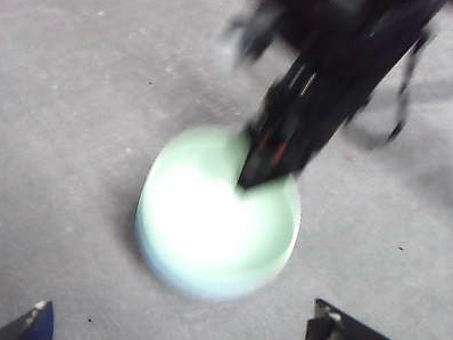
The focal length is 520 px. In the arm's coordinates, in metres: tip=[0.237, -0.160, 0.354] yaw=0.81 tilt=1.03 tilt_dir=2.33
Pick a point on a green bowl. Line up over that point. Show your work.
Green bowl: pixel (215, 239)
Spot straight below the gripper: below the picture
Error right in the picture ≈ 0.050 m
Error up in the picture ≈ 0.204 m
Picture right, in the arm's axes = (cos(yaw), sin(yaw)) = (cos(0.81), sin(0.81)) = (0.689, 0.724)
Picture up, in the arm's axes = (-sin(yaw), cos(yaw)) = (-0.724, 0.689)
Move = error right · picture right + error up · picture up = 0.050 · (0.689, 0.724) + 0.204 · (-0.724, 0.689) = (-0.113, 0.177) m
Target = tip + move = (0.237, -0.160) + (-0.113, 0.177) = (0.124, 0.017) m
Distance to move = √((-0.113)² + 0.177²) = 0.210 m
Lined up to begin with (within 0.02 m)? 0.210 ≥ 0.02, so no
